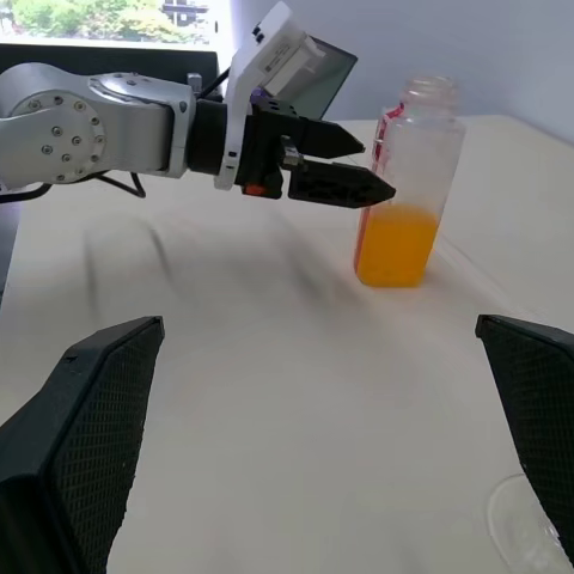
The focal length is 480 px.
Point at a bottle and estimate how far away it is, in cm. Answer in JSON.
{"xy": [419, 154], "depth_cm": 31.2}
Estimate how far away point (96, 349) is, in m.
0.077
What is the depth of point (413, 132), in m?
0.303
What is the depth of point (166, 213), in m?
0.458
